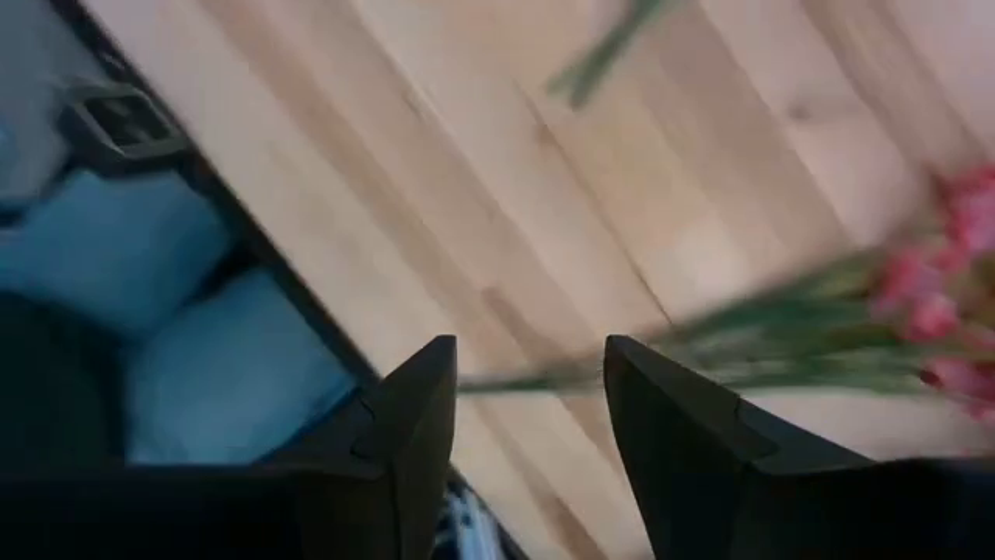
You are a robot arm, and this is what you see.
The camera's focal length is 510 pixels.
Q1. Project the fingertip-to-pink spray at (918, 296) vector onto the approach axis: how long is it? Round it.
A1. 11cm

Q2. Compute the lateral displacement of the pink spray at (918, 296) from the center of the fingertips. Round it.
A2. right: 18cm

